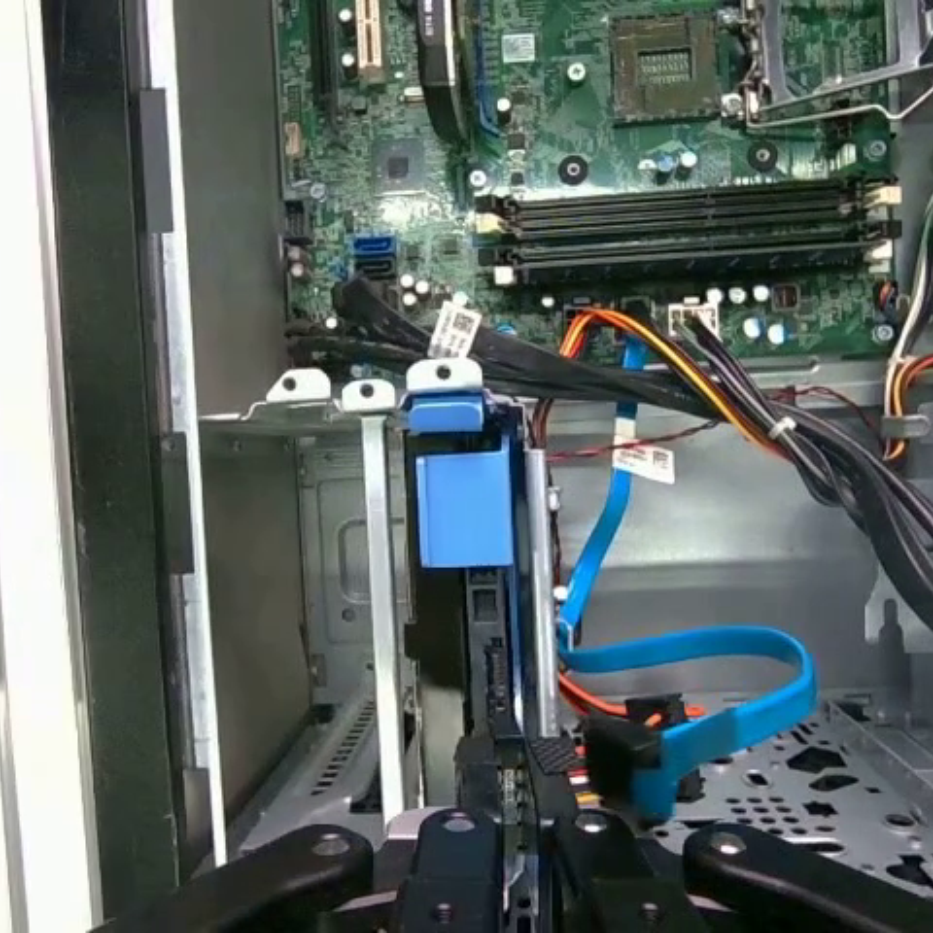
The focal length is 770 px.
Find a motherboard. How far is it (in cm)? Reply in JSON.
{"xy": [519, 160], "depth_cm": 31.4}
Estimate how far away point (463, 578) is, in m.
0.185
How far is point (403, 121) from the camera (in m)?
0.317
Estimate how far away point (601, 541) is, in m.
0.265
